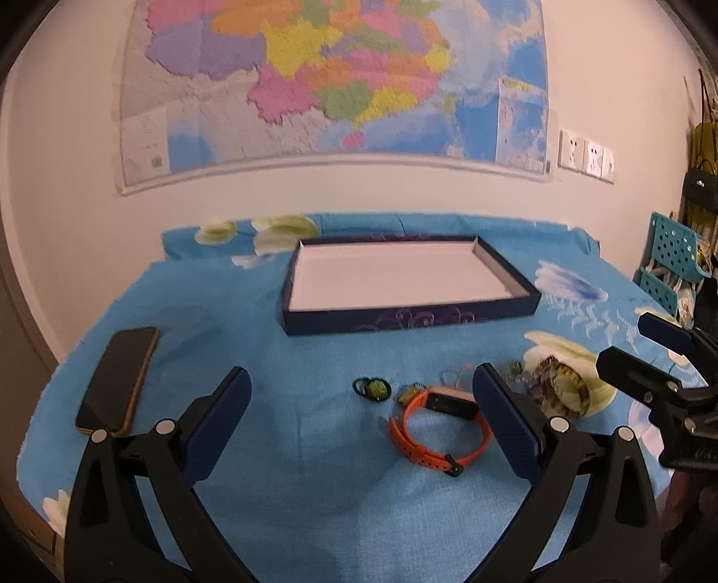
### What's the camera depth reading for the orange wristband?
Roughly 0.183m.

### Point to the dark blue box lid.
[404, 322]

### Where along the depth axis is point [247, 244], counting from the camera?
About 0.468m.

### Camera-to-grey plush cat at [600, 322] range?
I don't see the grey plush cat anywhere in the frame.

